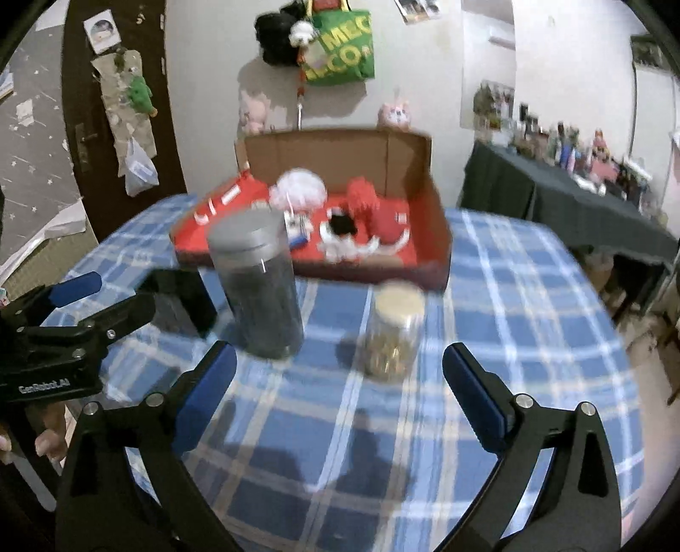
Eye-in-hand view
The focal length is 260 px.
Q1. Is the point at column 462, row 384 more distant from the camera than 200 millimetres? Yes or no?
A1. No

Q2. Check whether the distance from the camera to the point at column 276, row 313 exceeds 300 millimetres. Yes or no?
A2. No

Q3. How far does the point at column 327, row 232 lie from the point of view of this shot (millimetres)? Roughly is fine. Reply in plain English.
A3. That's 390 millimetres.

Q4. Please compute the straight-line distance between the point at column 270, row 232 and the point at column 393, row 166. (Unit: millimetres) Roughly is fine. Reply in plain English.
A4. They're about 364 millimetres apart.

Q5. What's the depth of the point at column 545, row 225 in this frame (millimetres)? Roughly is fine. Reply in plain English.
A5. I'd say 629 millimetres.

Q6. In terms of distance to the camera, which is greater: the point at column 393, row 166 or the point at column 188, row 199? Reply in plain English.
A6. The point at column 188, row 199 is further away.

